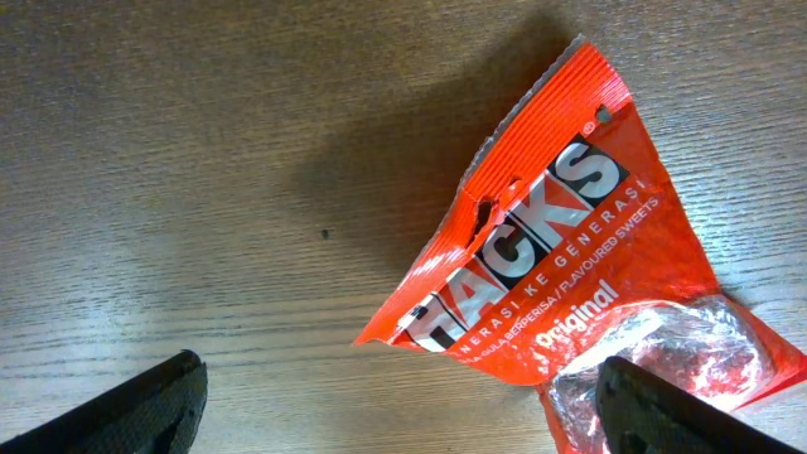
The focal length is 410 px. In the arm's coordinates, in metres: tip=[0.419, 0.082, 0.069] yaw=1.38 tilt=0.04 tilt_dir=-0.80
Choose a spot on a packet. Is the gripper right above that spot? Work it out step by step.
Packet: pixel (559, 279)
Spot straight below the gripper: (403, 274)
Error right in the image: about 0.050 m
Error up in the image: about -0.001 m
Image right, in the arm's axes = (cos(yaw), sin(yaw)) = (cos(1.38), sin(1.38)) = (0.190, 0.982)
Image up, in the arm's axes = (-sin(yaw), cos(yaw)) = (-0.982, 0.190)
Move = error right * image right + error up * image up = 0.050 * (0.190, 0.982) + (-0.001) * (-0.982, 0.190) = (0.010, 0.049) m
Target = tip + move = (0.419, 0.082) + (0.010, 0.049) = (0.429, 0.131) m
Distance to move = sqrt(0.010^2 + 0.049^2) = 0.050 m
Lined up (within 0.02 m)? 0.050 >= 0.02, so no
